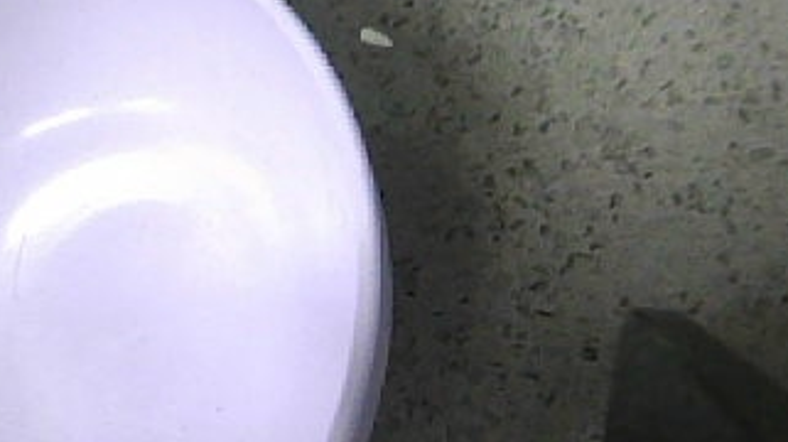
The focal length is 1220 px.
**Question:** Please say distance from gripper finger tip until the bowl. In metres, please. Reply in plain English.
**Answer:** Distance from the claw tips to the bowl is estimated at 0.118 meters.

